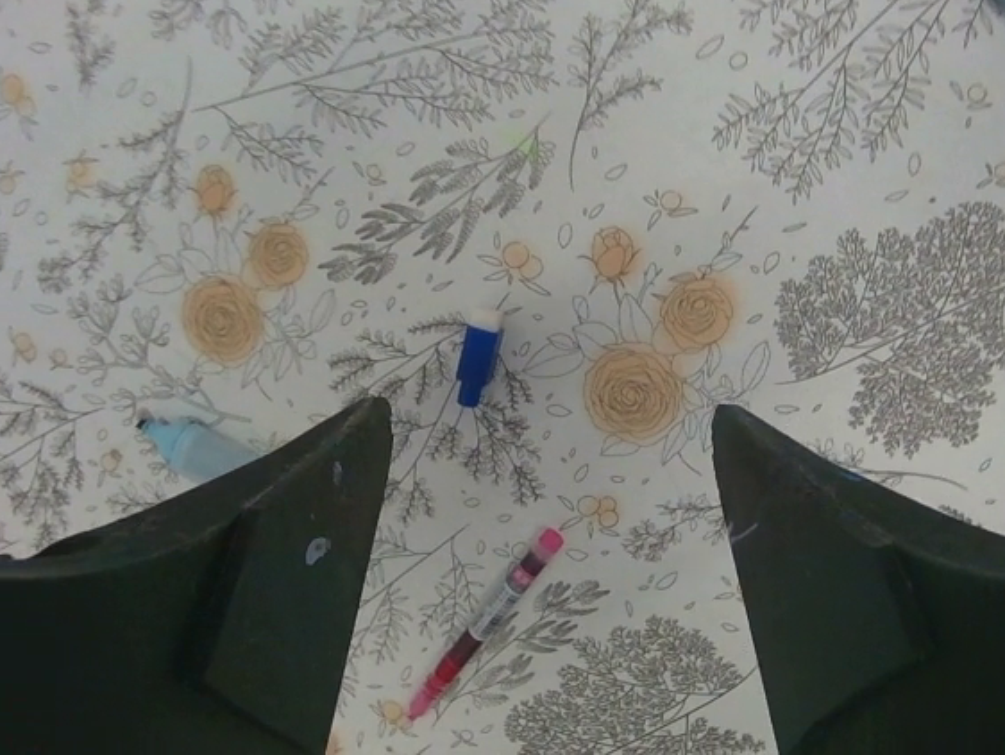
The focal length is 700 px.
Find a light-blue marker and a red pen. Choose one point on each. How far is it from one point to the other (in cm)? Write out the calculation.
Light-blue marker: at (190, 446), depth ≈ 30.5 cm
Red pen: at (548, 544), depth ≈ 29.0 cm
Offset in the image plane ≈ 16.1 cm
Depth offset = 30.5 - 29.0 = 1.5 cm
Straight-line distance = √(offset in the image plane² + depth offset²) = √(16.1² + 1.5²) = 16.2 cm
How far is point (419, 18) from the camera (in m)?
0.271
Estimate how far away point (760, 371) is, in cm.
26.9
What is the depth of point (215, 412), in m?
0.315
